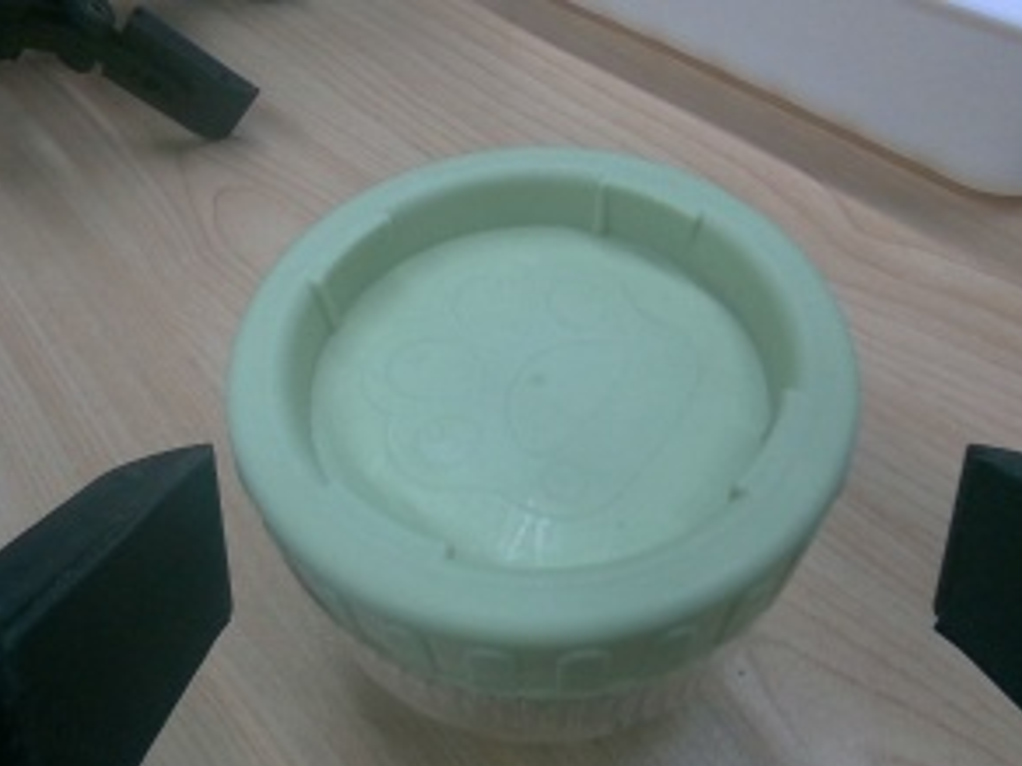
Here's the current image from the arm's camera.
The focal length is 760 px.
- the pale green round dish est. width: 8cm
